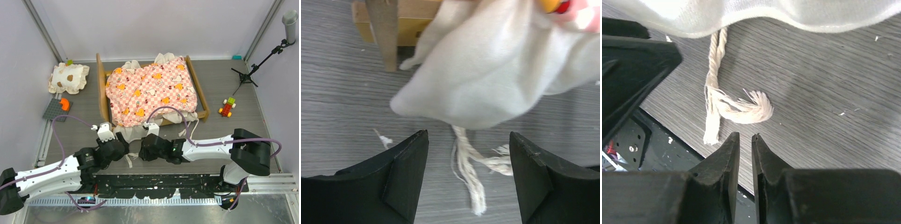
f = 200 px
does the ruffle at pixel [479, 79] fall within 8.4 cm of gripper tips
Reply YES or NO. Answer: YES.
